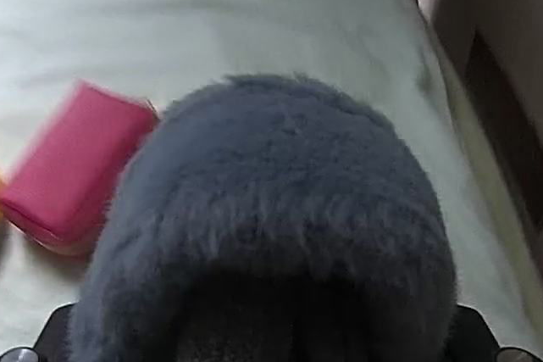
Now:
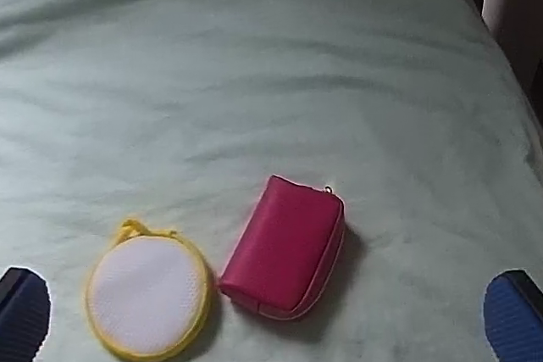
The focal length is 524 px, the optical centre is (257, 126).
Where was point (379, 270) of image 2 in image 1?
hidden
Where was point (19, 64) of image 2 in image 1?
out of view
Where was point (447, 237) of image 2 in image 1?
hidden
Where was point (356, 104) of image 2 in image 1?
[209, 25]
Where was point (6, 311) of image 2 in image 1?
on the gripper
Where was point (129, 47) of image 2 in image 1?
out of view
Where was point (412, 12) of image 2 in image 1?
out of view
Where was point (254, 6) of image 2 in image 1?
out of view
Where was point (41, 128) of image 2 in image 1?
out of view
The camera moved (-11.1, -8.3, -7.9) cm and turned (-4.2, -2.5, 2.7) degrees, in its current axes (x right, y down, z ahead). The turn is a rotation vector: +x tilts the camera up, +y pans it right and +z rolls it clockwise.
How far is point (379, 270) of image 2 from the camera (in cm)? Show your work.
In image 1: hidden, so can't triangulate
Estimated depth ≈ 37.3 cm
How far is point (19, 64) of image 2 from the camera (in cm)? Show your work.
In image 1: out of view, so can't triangulate
Estimated depth ≈ 57.6 cm
